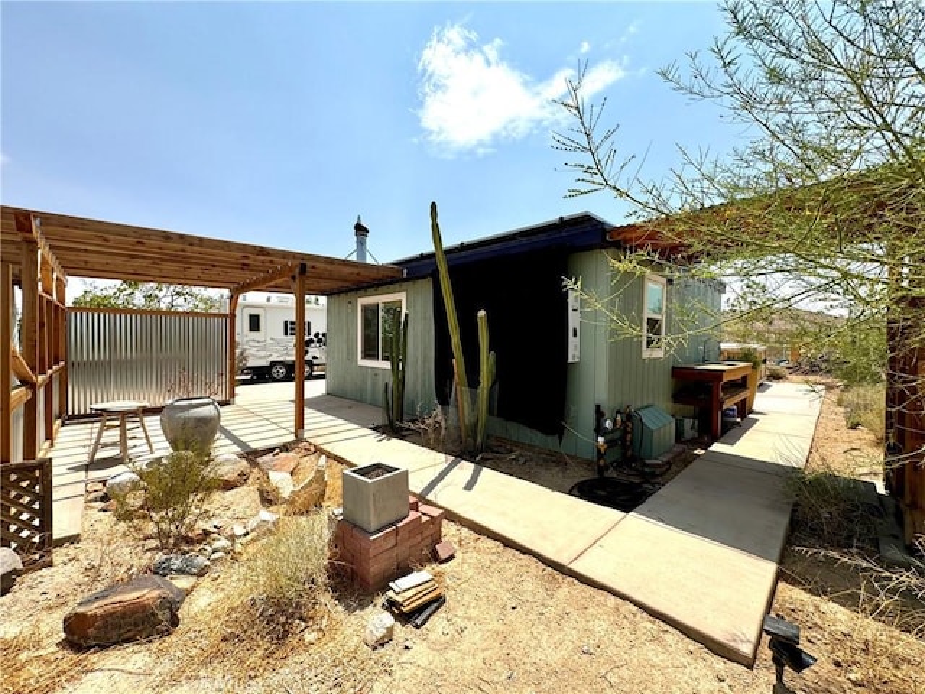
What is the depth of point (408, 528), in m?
2.252
